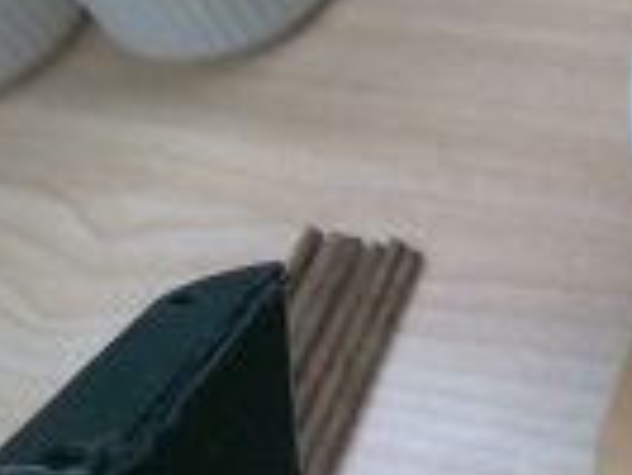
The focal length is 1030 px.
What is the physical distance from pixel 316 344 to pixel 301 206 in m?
0.044

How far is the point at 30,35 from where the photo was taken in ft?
1.110

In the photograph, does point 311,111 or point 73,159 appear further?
point 73,159

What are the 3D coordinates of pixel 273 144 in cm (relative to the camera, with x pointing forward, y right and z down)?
(29.3, -1.0, -2.5)

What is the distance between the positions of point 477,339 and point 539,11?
0.102 m

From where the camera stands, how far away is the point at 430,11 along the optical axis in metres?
0.299

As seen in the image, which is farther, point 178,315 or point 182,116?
point 182,116

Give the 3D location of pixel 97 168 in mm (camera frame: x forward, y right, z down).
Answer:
(314, -59, -19)

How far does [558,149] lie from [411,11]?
0.072 meters

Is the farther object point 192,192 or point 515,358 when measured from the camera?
point 192,192

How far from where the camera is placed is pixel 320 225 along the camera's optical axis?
0.890 feet

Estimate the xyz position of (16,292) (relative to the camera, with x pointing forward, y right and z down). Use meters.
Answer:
(0.299, -0.076, 0.015)

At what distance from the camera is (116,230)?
11.72 inches

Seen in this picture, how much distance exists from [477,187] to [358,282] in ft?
0.125

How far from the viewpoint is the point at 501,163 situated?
0.850 ft

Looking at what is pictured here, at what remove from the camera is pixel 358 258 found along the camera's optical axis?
0.258 m

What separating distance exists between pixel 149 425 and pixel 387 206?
0.195m

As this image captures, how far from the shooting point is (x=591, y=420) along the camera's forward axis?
21.2 centimetres

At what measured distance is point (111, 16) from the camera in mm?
310

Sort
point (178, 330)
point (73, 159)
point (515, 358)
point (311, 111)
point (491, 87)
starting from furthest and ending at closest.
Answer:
point (73, 159), point (311, 111), point (491, 87), point (515, 358), point (178, 330)

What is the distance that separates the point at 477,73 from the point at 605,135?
0.044 meters

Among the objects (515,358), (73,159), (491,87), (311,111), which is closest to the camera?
(515,358)

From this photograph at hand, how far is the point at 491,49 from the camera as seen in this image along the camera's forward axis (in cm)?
28.1
